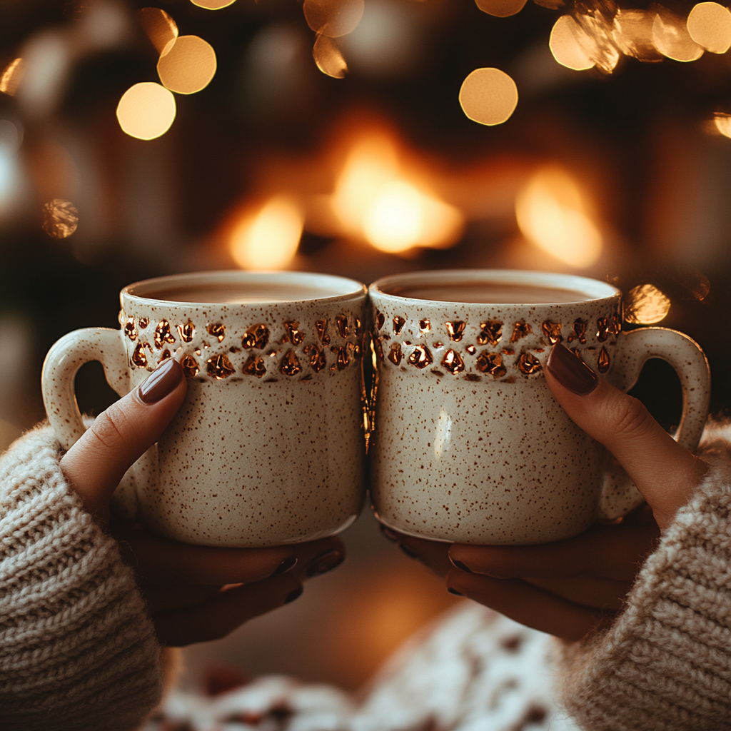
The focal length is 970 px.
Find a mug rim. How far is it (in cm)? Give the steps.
Location: (245, 278)
Opposite edges: (122, 288), (365, 286)
Size in pixels = √((365 − 122)² + (288 − 286)²) = 243 px
Real size ≈ 9.3 cm
Distance from the camera = focal length × real size ÷ size in pixels = 970 × 9.3 ÷ 243 = 37.1 cm
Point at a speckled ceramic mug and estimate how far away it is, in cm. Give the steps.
Location: (503, 404)
Opposite edges: (371, 439), (702, 352)
Size in pixels = √((702 − 371)² + (439 − 352)²) = 342 px
Real size ≈ 11.6 cm
Distance from the camera = focal length × real size ÷ size in pixels = 970 × 11.6 ÷ 342 = 32.9 cm
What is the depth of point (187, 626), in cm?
42.5
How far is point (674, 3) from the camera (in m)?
0.473
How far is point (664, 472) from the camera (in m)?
0.335
